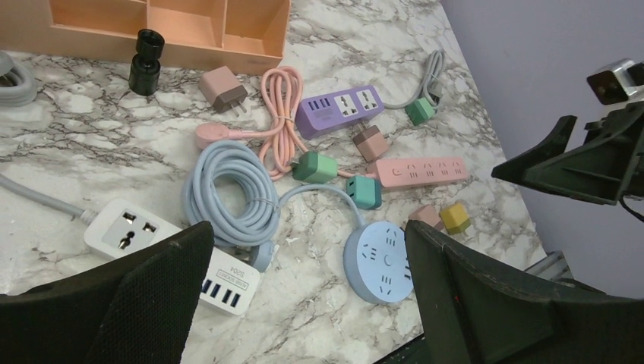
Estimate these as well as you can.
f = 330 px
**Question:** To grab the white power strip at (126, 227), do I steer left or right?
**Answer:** Left.

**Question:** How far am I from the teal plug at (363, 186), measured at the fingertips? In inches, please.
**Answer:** My estimate: 12.7 inches.

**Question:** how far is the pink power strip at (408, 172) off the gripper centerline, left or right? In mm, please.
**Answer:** 142 millimetres right, roughly.

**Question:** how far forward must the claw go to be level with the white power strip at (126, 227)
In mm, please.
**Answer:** That'd be 76 millimetres.

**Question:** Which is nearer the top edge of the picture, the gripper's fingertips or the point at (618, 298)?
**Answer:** The gripper's fingertips are closer to the top edge than the point at (618, 298).

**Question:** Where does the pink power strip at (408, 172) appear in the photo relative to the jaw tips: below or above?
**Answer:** In the photo, the pink power strip at (408, 172) is above the jaw tips.

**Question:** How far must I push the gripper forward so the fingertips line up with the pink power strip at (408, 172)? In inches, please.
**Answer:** Looks like 10.6 inches.

